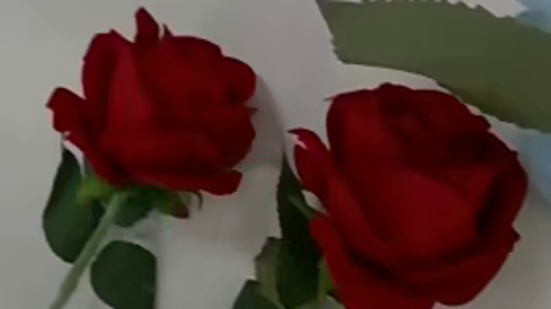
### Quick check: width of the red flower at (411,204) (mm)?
That'd be about 73 millimetres.

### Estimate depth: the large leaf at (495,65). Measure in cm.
I'd say 20.0 centimetres.

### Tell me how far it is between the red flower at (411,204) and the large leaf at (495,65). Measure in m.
Roughly 0.069 metres in a straight line.

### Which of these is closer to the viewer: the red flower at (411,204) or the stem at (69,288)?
It's the red flower.

